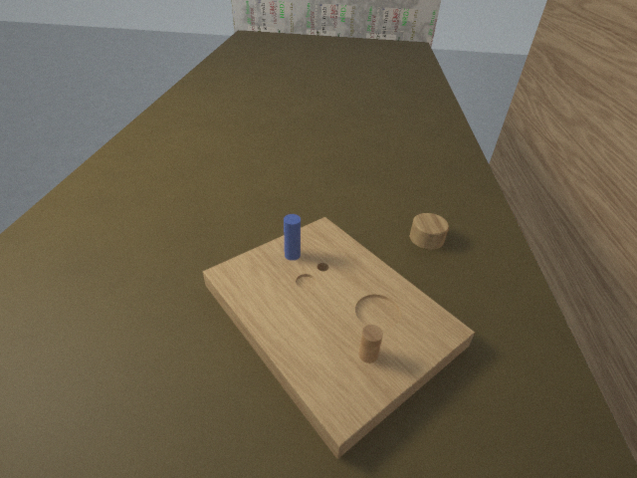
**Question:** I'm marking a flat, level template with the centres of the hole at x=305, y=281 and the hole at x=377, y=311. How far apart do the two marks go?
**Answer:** 6.9 cm

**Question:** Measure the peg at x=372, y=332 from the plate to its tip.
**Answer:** 2.7 cm

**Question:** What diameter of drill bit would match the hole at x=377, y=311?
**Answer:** 3.8 cm

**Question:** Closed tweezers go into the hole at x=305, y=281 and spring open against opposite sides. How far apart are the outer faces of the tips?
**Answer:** 1.8 cm

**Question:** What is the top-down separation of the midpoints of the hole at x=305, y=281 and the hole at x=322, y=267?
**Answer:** 2.4 cm

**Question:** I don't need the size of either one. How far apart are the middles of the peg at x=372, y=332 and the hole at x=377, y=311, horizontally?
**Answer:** 4.4 cm

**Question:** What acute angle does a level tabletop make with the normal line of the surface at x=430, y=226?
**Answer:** 90 degrees

